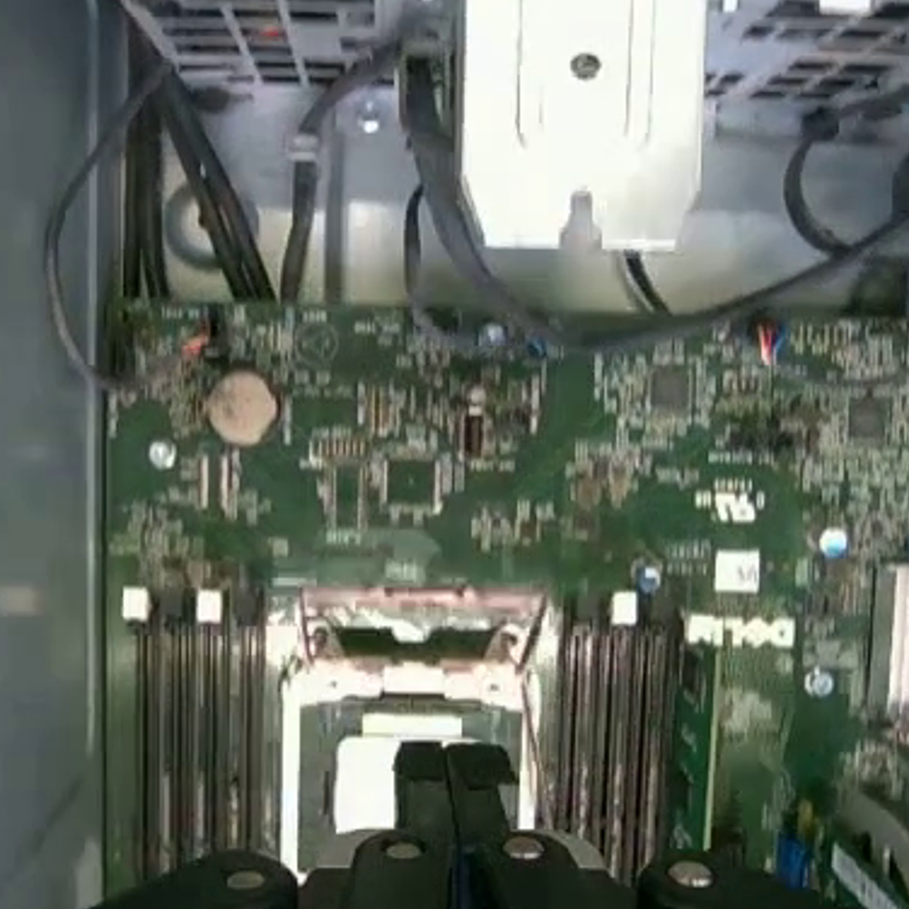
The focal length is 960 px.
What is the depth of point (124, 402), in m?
0.28
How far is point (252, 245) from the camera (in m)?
0.29
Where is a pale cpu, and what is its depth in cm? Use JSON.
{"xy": [363, 769], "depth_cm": 27.7}
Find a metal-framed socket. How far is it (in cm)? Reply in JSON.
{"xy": [407, 634], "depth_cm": 27.7}
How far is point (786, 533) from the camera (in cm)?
28.2
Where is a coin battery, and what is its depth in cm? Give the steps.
Pixel: (245, 402)
Opposite edges: (216, 382), (266, 432)
Span in pixels = √((266 - 216)² + (432 - 382)²) = 71 px
Real span ≈ 2.0 cm
Depth = focal length · real span / span in pixels = 960 · 2.0 / 71 = 27.0 cm
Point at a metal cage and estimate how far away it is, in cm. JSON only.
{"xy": [588, 42], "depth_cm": 19.1}
